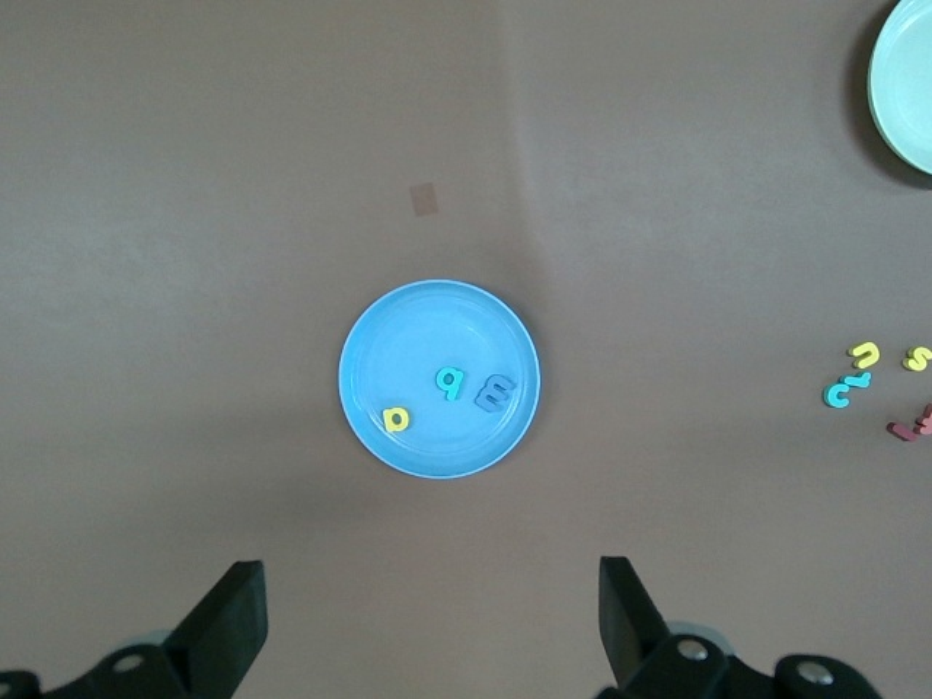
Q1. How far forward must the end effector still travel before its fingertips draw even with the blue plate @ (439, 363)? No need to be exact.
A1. Roughly 0.41 m.

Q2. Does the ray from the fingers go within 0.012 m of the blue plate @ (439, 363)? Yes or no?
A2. No.

